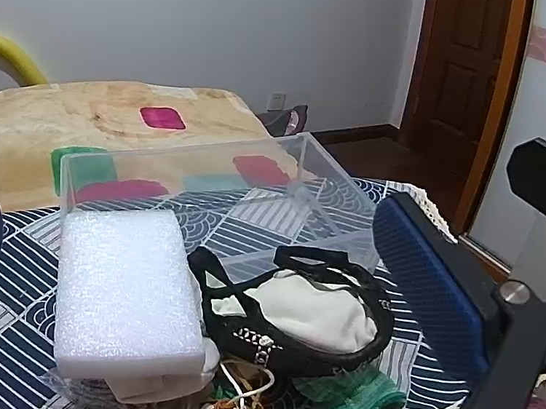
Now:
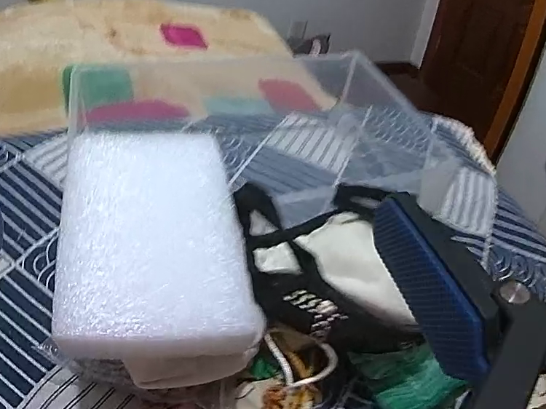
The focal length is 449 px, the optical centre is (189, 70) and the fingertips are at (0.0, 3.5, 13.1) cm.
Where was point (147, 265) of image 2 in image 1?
[124, 308]
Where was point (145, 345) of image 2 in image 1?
[122, 365]
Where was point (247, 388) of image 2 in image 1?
out of view
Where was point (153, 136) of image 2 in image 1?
[128, 213]
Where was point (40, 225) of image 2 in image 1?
[39, 286]
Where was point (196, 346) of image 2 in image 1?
[161, 366]
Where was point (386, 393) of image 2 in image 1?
out of view
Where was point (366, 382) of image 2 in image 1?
[313, 406]
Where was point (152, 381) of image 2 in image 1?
[129, 397]
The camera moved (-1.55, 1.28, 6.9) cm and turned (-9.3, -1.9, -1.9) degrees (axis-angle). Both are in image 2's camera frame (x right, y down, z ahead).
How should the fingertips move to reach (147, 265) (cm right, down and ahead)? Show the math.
Match in image 1: (124, 308)
Lens distortion: too large to triangulate
Depth ≈ 16.8 cm
Right of the camera ≈ -1.7 cm
Down from the camera ≈ 7.8 cm
From the fingertips = (right, down, depth) - fingertips = (-1.7, 7.8, 16.8) - (0.0, 3.5, 13.1) = (-1.7, 4.3, 3.7) cm
Is that point where the fingertips would close? no
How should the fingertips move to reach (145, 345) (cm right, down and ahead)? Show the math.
Match in image 1: (122, 365)
Lens distortion: too large to triangulate
Depth ≈ 14.5 cm
Right of the camera ≈ -1.7 cm
Down from the camera ≈ 10.3 cm
From the fingertips = (right, down, depth) - fingertips = (-1.7, 10.3, 14.5) - (0.0, 3.5, 13.1) = (-1.7, 6.8, 1.4) cm
Is that point where the fingertips would close? no
